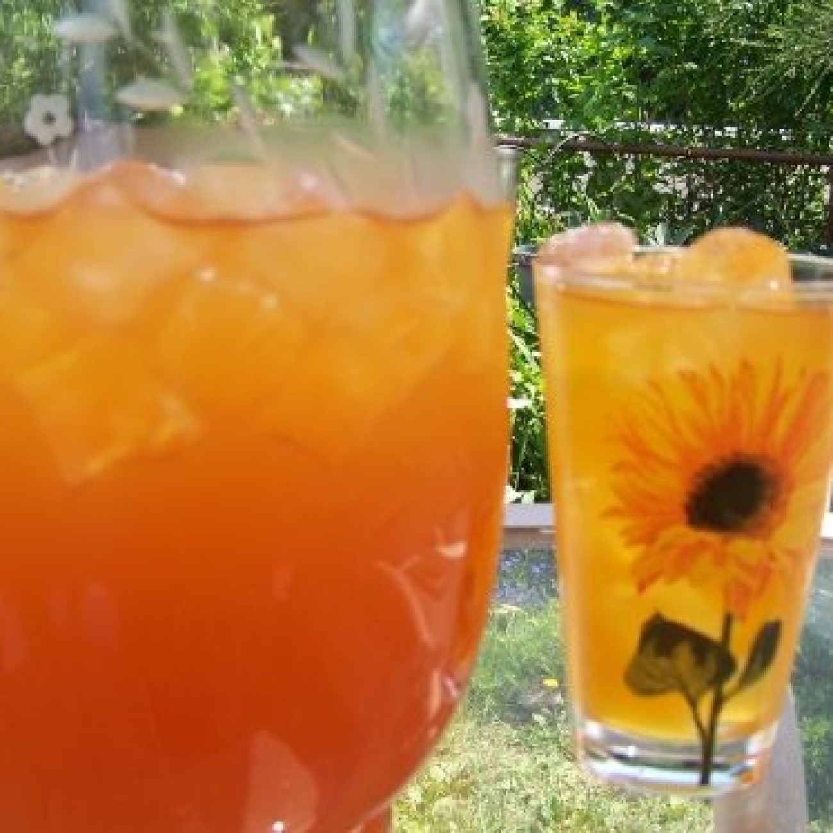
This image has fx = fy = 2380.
If I'm looking through this camera, how far away is pixel (348, 148)? [centimeters] Digits only. 48.7
If I'm looking through this camera, how far away is the ice cube seen at (357, 377)? [centimeters] Digits only. 48.2
If I'm looking through this camera, how far away is pixel (609, 599)? [centimeters] Digits only. 55.5
If I'm looking through this camera, how far away is pixel (227, 148)? [centimeters] Digits only. 48.1
